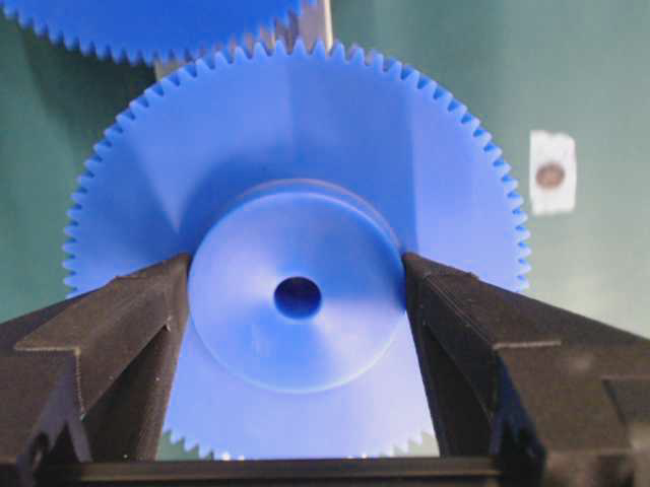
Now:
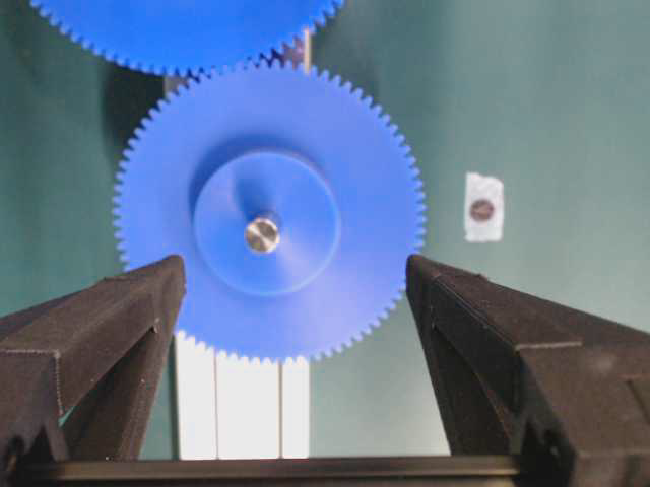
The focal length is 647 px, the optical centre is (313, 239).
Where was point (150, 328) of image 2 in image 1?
on the gripper
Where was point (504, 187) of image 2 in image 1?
[575, 144]
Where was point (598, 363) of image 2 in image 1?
on the gripper
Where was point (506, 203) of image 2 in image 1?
[578, 164]
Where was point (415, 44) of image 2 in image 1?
out of view
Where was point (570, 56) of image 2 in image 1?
out of view
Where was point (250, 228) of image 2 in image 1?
moved
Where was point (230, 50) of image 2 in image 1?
[230, 24]
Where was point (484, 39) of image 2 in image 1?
out of view
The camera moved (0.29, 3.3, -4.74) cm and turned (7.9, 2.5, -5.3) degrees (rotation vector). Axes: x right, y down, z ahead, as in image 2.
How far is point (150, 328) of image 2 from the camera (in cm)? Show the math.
In image 1: it moves with the camera, so can't triangulate
Estimated depth ≈ 14.4 cm
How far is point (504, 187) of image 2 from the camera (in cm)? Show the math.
In image 1: (575, 144)
Lens distortion: small
Without the rotation = (575, 144) rotated by (-7.9, -2.5, 5.3) degrees = (544, 257)
Disparity in y = 257 - 187 = 70 px
Pixels from centre = 257 - 239 = 18 px
Depth = (focal length · move down - pixels from centre · move ahead) / disparity = (647 · 3.3 - 18 · (-4.74)) / 70 = (2135.1 - (-85.32)) / 70 = 2220.42 / 70 = 31.7 cm
